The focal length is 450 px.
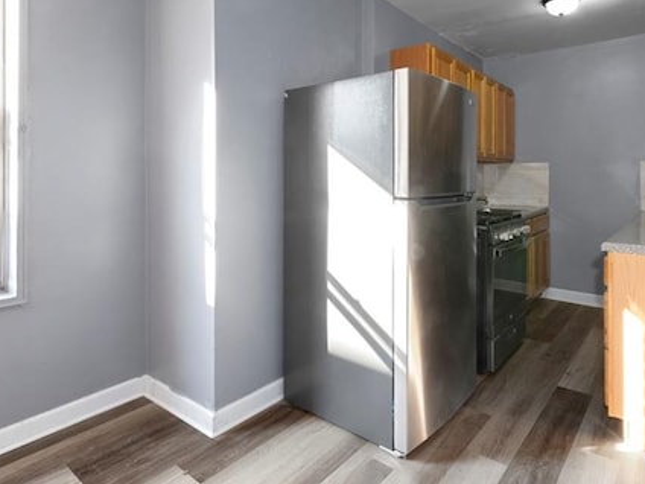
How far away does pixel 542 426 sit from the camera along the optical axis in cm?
230

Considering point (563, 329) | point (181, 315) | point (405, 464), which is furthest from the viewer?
point (563, 329)

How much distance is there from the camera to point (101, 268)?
243 centimetres

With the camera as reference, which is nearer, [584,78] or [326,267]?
[326,267]

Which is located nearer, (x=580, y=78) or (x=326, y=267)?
(x=326, y=267)

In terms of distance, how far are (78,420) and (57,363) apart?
0.33m

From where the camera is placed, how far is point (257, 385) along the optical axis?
2500mm

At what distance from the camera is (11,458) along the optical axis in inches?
82.2

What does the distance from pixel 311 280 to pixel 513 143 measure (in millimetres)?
3369

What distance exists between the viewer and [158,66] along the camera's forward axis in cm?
243

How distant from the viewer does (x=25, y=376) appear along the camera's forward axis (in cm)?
220

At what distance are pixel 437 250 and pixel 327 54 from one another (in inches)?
58.1

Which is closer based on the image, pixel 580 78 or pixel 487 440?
pixel 487 440

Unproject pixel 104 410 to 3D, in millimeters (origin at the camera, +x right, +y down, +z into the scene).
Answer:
(-1172, 894, 2491)

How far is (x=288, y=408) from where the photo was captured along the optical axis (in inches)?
100

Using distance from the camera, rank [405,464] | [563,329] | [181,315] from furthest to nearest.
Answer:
[563,329] > [181,315] > [405,464]

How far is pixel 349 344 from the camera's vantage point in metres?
2.22

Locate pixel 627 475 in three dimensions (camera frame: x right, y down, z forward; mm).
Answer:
(1260, 957, 1912)

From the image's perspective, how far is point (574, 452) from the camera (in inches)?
81.8

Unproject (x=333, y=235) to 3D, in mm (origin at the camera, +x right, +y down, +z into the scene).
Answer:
(57, -40, 2250)

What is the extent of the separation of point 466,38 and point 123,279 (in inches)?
141

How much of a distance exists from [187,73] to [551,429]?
2548 millimetres

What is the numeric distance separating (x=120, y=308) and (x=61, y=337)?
0.32 metres
